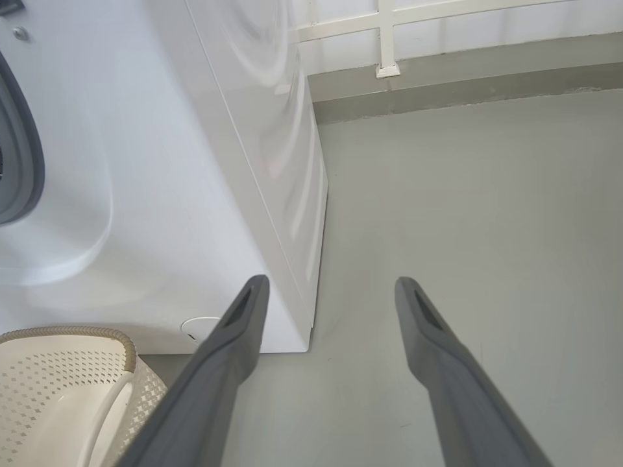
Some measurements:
[request] I want to know how far the spot at (449, 130) is from the camera.
Options: 76.3 cm | 363.9 cm | 794.6 cm | 166.6 cm
[reply] 76.3 cm
[request] distance camera the spot at (548, 377)
Options: 17.5 cm | 34.8 cm
[reply] 34.8 cm
[request] Estimate depth: the spot at (202, 77).
Options: 21.0 cm | 11.6 cm
[reply] 21.0 cm
